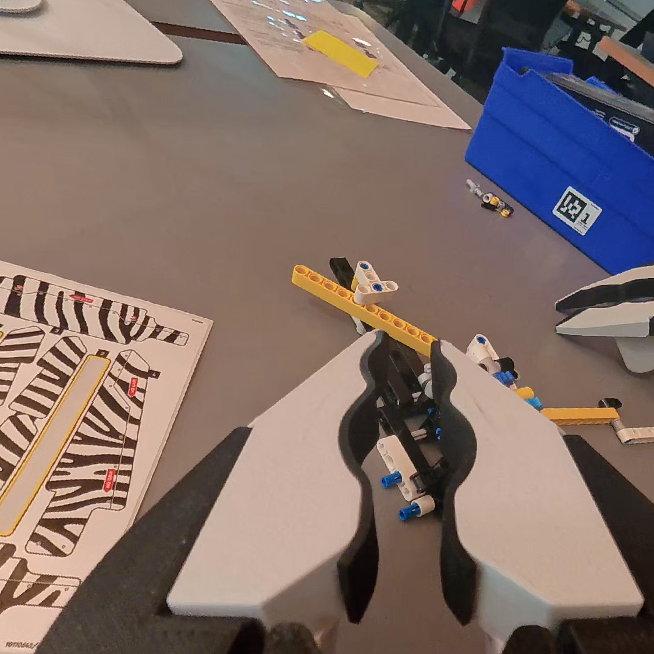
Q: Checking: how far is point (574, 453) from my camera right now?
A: 8.0 centimeters
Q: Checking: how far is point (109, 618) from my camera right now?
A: 6.4 centimeters
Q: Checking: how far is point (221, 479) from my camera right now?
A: 8.6 centimeters
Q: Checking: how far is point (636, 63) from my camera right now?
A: 137.2 centimeters
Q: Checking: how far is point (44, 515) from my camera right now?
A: 16.1 centimeters
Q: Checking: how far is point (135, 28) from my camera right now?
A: 43.3 centimeters
